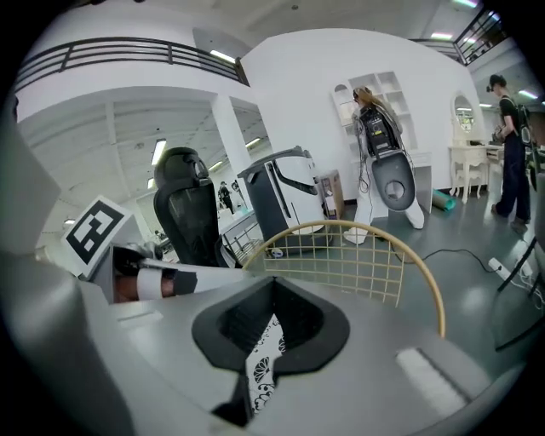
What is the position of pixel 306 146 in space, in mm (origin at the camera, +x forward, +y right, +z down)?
(1921, 518, -1136)

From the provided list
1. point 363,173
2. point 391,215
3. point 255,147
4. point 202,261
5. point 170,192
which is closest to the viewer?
point 170,192

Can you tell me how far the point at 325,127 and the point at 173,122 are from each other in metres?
2.732

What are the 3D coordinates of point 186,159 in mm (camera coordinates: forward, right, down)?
(458, -379, -238)

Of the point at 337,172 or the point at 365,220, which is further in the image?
the point at 337,172

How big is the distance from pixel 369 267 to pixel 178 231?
1.232 metres

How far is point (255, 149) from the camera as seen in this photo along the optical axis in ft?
15.776

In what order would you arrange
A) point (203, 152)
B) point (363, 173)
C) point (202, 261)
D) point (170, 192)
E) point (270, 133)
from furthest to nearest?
point (203, 152)
point (270, 133)
point (363, 173)
point (202, 261)
point (170, 192)

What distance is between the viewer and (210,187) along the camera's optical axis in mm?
701

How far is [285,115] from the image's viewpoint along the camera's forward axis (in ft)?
6.123

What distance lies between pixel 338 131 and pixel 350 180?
74.5 cm

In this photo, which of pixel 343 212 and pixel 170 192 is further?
pixel 343 212

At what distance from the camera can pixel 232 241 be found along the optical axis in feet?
4.848

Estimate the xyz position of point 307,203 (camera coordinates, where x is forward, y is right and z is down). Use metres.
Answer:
(1.143, 0.295, -0.105)

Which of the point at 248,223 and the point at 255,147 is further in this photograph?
the point at 255,147

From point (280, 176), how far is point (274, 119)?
5.476ft

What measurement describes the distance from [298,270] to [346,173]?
5.179 ft

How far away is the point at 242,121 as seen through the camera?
2.895m

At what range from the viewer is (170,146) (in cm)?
252.1

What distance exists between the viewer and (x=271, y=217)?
4.104ft

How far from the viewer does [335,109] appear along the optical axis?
1.431 meters

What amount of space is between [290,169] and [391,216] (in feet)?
4.448

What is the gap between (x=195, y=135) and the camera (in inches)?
104.02
